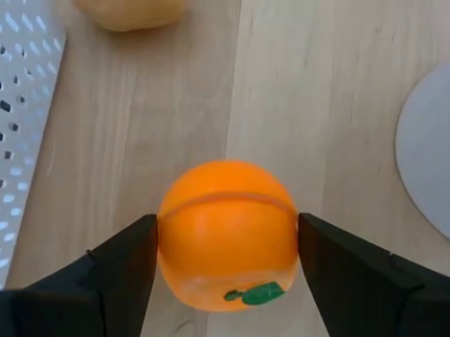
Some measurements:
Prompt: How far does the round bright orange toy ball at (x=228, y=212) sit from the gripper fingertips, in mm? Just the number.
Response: 12

